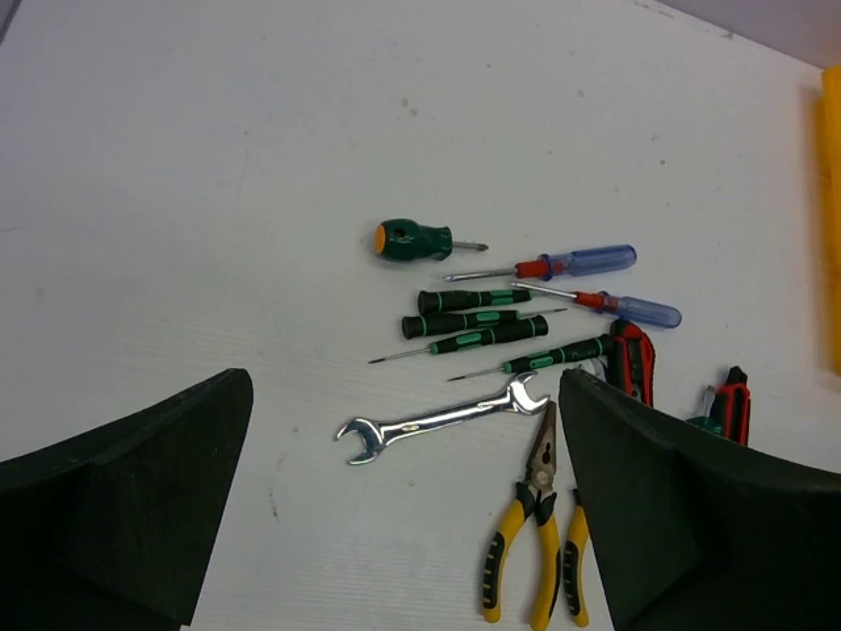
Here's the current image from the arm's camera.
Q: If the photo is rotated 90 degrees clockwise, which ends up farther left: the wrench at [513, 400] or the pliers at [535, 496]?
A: The pliers.
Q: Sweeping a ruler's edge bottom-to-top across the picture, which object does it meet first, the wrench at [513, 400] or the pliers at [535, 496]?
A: The pliers.
